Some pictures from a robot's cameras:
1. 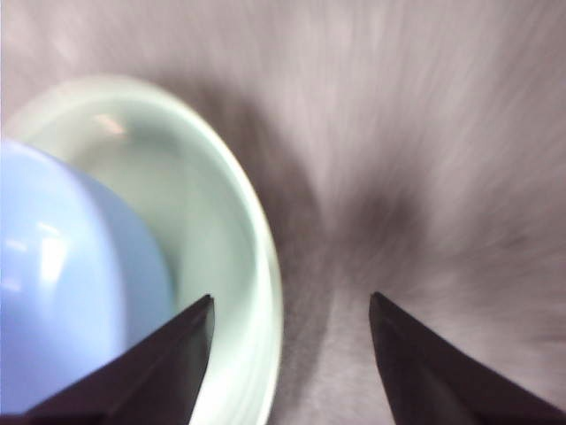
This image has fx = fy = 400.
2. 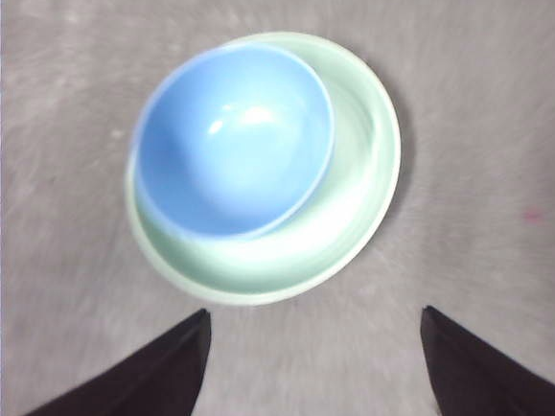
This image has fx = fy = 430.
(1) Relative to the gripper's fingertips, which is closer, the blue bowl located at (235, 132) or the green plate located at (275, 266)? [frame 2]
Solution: green plate
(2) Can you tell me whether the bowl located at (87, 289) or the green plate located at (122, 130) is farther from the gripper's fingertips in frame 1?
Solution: green plate
